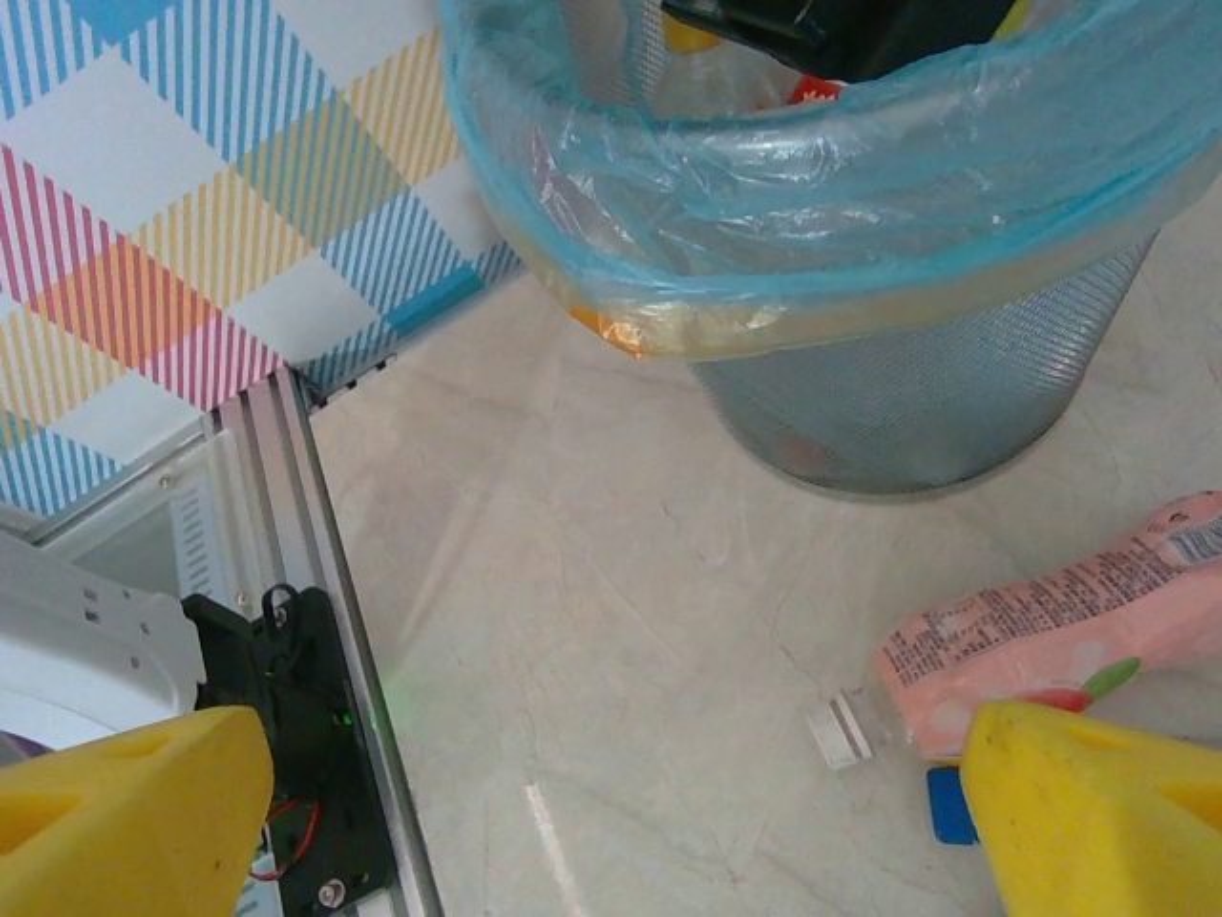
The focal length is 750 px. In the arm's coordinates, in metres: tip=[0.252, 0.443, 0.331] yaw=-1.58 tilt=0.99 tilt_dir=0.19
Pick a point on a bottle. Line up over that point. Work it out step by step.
Bottle: at (1058, 639)
Going straight down, the gripper lands at: (809, 835)
Offset right in the picture ≈ 0.112 m
Offset up in the picture ≈ 0.066 m
Picture right, in the arm's axes = (cos(yaw), sin(yaw)) = (cos(-1.58), sin(-1.58)) = (-0.009, -1.000)
Picture up, in the arm's axes = (-sin(yaw), cos(yaw)) = (1.000, -0.009)
Move = offset right × picture right + offset up × picture up = 0.112 × (-0.009, -1.000) + 0.066 × (1.000, -0.009) = (0.065, -0.113) m
Target = tip + move = (0.252, 0.443) + (0.065, -0.113) = (0.317, 0.330) m
Length of the move = √(0.065² + (-0.113)²) = 0.130 m
Lined up before the move (within 0.02 m)? 0.130 ≥ 0.02, so no
